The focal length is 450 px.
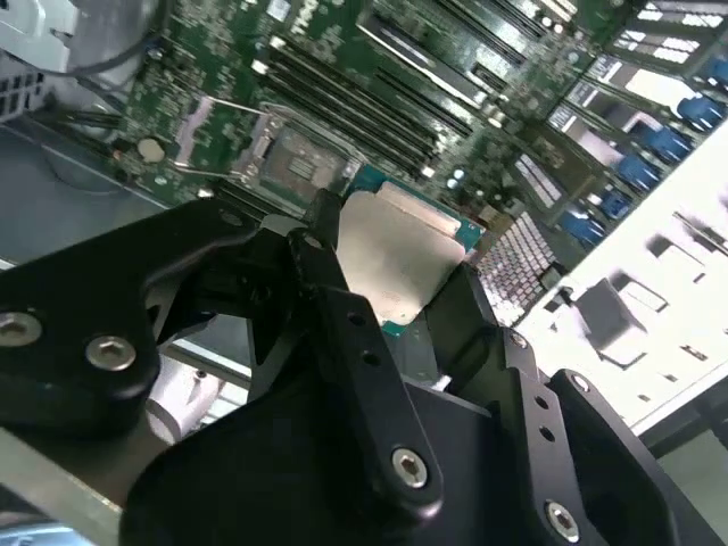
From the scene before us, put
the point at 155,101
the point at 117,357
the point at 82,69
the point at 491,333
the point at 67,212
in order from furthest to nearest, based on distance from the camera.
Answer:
1. the point at 155,101
2. the point at 67,212
3. the point at 82,69
4. the point at 491,333
5. the point at 117,357

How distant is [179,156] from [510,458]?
0.31 meters

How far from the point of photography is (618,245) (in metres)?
0.24

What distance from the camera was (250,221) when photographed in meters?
0.11

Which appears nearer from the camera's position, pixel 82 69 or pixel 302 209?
pixel 82 69

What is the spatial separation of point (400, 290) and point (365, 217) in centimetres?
3.0

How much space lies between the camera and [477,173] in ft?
1.24

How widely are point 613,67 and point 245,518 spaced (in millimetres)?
387

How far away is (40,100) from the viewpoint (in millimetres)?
357

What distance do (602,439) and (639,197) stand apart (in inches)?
7.88

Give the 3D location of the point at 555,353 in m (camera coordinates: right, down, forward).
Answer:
(0.218, 0.093, 0.505)

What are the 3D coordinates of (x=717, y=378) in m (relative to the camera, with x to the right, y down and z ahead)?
(0.414, 0.125, 0.519)

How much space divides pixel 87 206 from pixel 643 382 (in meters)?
0.60

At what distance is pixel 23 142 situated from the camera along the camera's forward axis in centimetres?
35.5

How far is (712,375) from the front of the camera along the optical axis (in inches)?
20.43

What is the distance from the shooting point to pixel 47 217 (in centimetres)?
30.7

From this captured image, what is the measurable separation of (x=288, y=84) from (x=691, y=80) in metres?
0.26

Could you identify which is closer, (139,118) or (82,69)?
(82,69)

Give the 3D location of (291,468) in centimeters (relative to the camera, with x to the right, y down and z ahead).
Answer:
(-1.0, 2.8, 6.3)

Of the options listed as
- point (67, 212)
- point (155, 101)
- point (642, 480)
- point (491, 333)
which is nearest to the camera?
point (642, 480)

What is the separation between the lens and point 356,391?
69mm

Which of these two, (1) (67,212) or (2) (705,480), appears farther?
(2) (705,480)

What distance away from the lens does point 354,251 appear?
14.3 cm
